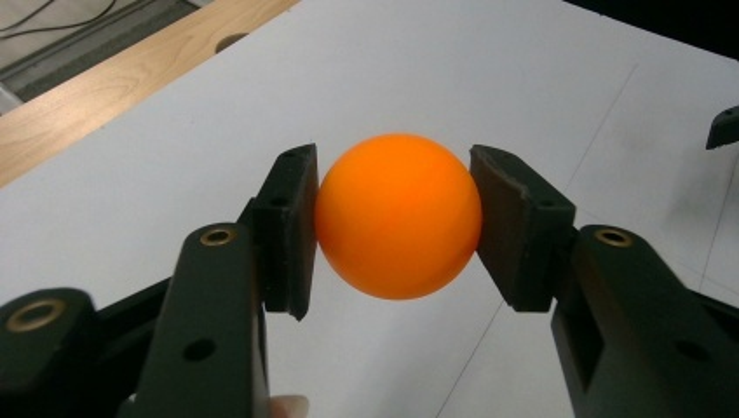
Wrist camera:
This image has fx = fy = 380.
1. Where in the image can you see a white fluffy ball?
I don't see the white fluffy ball anywhere in the frame.
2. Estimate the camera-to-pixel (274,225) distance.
81 mm
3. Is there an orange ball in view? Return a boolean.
true
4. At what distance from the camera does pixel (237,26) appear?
394 mm
